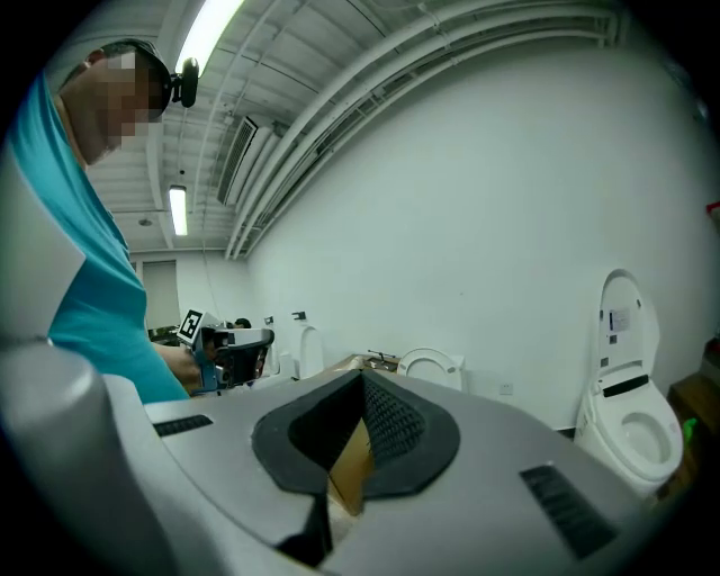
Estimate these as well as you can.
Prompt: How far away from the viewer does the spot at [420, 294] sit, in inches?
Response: The spot at [420, 294] sits about 41.5 in away.

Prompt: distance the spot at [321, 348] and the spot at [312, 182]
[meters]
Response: approx 1.736 m

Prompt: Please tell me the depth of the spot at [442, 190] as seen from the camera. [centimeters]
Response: 88.6 cm, roughly.

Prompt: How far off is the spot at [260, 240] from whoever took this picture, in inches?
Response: Its depth is about 109.2 in.

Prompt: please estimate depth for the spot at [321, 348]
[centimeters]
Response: The spot at [321, 348] sits about 136.1 cm away.

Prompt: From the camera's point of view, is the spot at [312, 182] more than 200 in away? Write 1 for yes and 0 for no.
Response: 0

